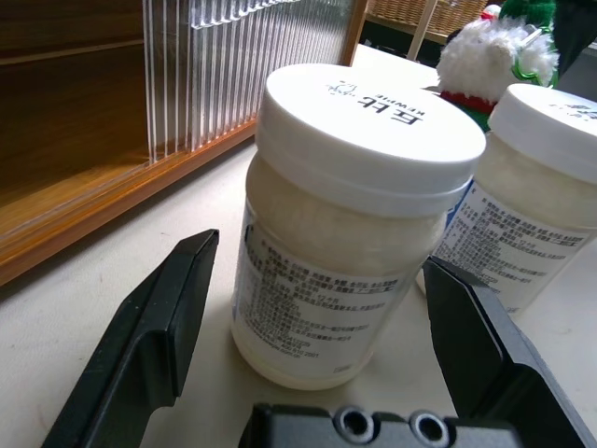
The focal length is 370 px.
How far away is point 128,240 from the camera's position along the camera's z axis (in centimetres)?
16.9

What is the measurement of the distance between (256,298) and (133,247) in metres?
0.088

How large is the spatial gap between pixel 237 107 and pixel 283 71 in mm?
138

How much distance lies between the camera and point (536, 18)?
226 mm

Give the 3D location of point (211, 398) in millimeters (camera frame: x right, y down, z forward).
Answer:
(-28, 56, 119)

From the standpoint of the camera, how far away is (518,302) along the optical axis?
0.148 metres

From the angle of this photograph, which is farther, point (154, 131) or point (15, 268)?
point (154, 131)

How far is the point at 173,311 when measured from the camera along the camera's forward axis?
7.3 centimetres

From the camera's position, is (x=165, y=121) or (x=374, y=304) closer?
(x=374, y=304)

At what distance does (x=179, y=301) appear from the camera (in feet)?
0.248

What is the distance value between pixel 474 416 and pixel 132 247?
0.146m

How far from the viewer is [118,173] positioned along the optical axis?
190 millimetres

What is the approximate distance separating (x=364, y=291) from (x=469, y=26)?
238 mm

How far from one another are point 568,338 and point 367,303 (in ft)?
0.456

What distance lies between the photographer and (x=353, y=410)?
0.198 ft

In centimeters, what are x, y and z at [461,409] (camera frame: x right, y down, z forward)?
(3.7, 4.2, 8.3)

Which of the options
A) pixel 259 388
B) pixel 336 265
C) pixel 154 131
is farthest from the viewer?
pixel 154 131

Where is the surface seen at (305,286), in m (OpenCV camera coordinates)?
(0.002, 0.015, 0.091)

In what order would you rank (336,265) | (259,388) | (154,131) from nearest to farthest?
1. (336,265)
2. (259,388)
3. (154,131)

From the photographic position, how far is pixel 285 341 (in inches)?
4.16

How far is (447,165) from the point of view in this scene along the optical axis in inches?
2.80

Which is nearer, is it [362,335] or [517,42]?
[362,335]

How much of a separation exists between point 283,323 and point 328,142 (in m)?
0.054
